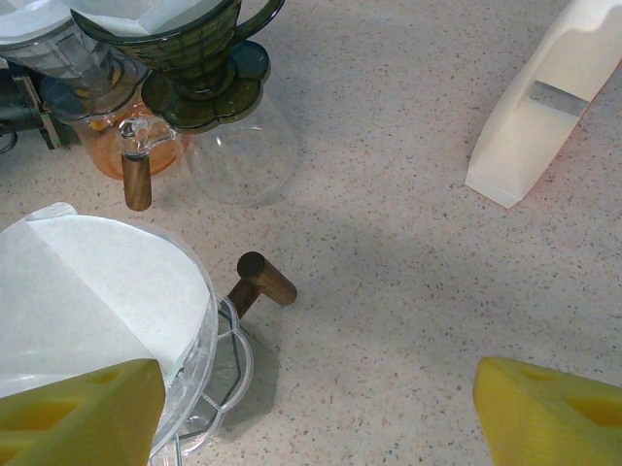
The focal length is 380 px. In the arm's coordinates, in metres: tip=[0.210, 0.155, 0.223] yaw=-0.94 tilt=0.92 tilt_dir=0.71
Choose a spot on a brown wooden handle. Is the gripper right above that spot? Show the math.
Brown wooden handle: at (259, 277)
Spot straight below the gripper: (345, 407)
Gap right in the picture ≈ -0.047 m
Gap up in the picture ≈ 0.071 m
Picture right, in the arm's axes = (cos(yaw), sin(yaw)) = (cos(-0.94), sin(-0.94)) = (0.590, -0.808)
Picture up, in the arm's axes = (-sin(yaw), cos(yaw)) = (0.808, 0.590)
Move = gap right * picture right + gap up * picture up = -0.047 * (0.590, -0.808) + 0.071 * (0.808, 0.590) = (0.030, 0.080) m
Goal = tip + move = (0.210, 0.155) + (0.030, 0.080) = (0.240, 0.235) m
Distance to move = sqrt(0.030^2 + 0.080^2) = 0.085 m
Lined up (within 0.02 m)? 0.085 >= 0.02, so no
